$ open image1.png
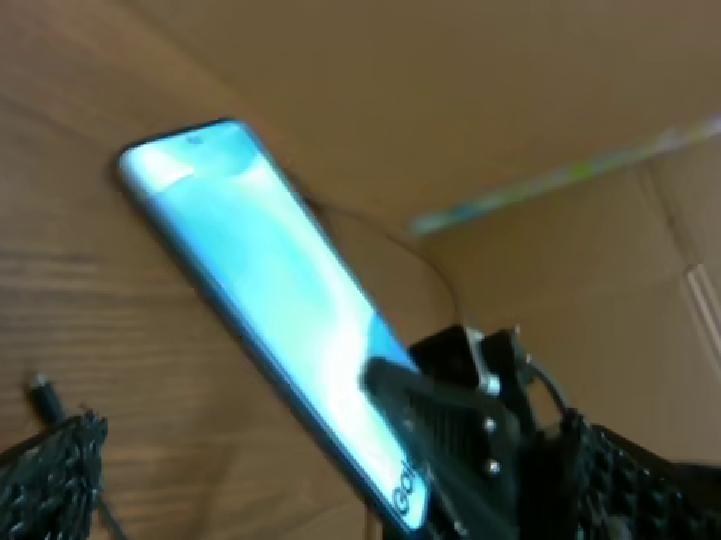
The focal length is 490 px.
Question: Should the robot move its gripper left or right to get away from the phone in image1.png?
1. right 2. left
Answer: 1.

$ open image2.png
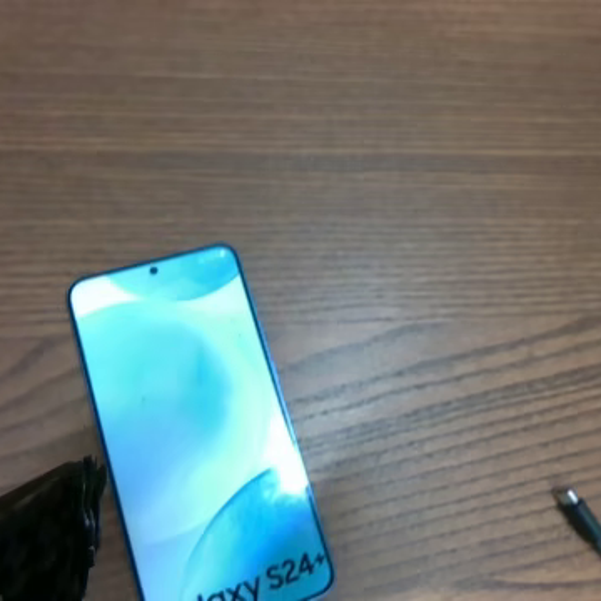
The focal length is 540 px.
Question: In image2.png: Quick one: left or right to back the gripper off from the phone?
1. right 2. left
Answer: 1.

